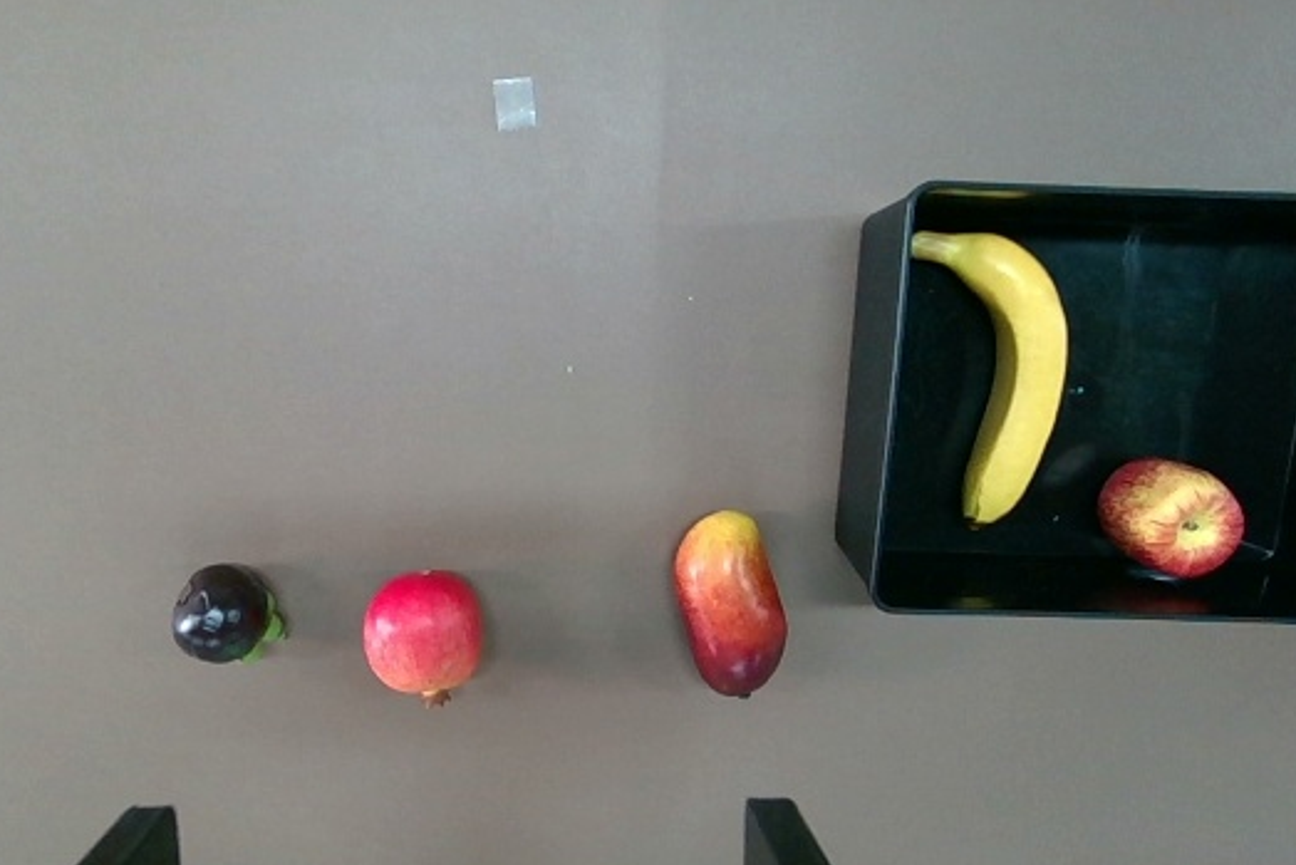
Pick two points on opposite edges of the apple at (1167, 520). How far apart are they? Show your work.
Physical size ≈ 6.8 cm
Edges: (1145, 566), (1195, 466)
Size in the image = √((1195 - 1145)² + (566 - 466)²) = 112 px
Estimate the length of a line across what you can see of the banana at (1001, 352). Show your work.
Physical size ≈ 16.1 cm
Edges: (978, 233), (1027, 486)
Size in the image = √((1027 - 978)² + (486 - 233)²) = 258 px
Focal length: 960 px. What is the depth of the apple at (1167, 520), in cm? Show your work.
Distance = focal length · physical size / size in the image = 960 · 6.8 / 112 = 58.3 cm
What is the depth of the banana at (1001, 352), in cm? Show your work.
Distance = focal length · physical size / size in the image = 960 · 16.1 / 258 = 59.9 cm
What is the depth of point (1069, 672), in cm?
66.6
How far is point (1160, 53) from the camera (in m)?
0.588
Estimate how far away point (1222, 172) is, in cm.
60.2
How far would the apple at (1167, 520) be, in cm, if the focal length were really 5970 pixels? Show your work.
Distance = focal length · physical size / size in the image = 5970 · 6.8 / 112 = 362.5 cm
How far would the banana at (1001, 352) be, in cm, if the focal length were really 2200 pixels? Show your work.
Distance = focal length · physical size / size in the image = 2200 · 16.1 / 258 = 137.3 cm
